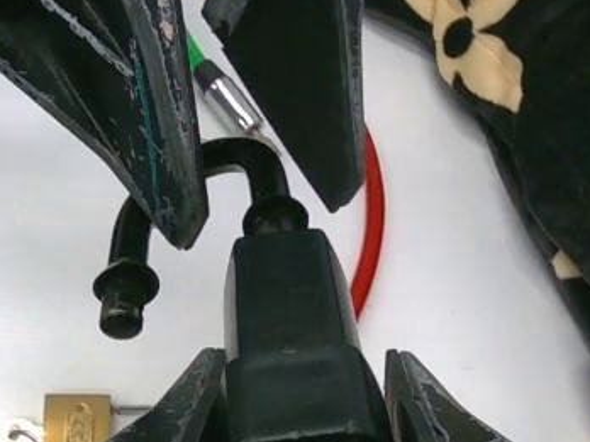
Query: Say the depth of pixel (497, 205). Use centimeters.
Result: 53.1 cm
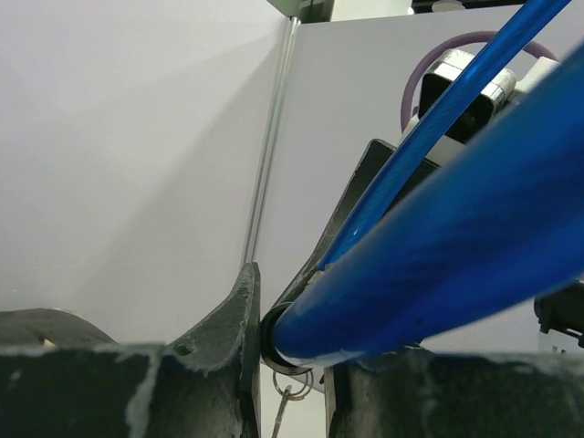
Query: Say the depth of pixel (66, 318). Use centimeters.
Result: 61.5 cm
